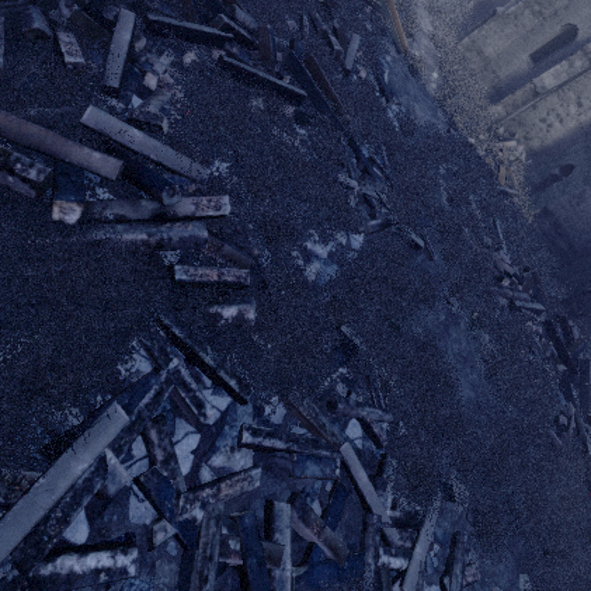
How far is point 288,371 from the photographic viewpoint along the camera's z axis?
5.36 m

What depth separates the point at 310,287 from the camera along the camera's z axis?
632cm

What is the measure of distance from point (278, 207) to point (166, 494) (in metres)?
3.63

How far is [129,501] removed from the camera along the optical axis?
13.7ft

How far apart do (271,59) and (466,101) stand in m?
9.86

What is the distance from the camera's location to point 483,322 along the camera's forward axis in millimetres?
9371

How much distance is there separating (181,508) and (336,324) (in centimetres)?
307

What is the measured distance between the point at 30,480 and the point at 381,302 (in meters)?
4.94

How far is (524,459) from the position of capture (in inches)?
320

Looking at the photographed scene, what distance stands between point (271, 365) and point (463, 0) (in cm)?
2682

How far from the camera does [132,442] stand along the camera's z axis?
4.21 m

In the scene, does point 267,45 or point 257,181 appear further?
point 267,45

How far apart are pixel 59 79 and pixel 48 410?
3220mm

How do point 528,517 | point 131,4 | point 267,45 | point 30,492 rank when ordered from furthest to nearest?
point 528,517, point 267,45, point 131,4, point 30,492

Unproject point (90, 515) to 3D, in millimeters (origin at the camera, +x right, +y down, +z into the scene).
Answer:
(-1622, 1731, 4009)

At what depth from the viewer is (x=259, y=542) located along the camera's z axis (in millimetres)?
4618

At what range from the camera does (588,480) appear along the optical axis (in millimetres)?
9803

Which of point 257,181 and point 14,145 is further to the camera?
point 257,181

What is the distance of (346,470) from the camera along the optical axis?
573cm

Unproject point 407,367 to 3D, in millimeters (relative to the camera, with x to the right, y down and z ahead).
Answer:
(1683, 1021, 6700)

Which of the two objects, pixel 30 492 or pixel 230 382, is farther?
pixel 230 382

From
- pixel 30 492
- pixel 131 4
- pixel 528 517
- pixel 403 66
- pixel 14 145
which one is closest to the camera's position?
pixel 30 492

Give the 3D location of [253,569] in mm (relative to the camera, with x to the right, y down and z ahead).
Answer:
(-355, 2451, 4478)
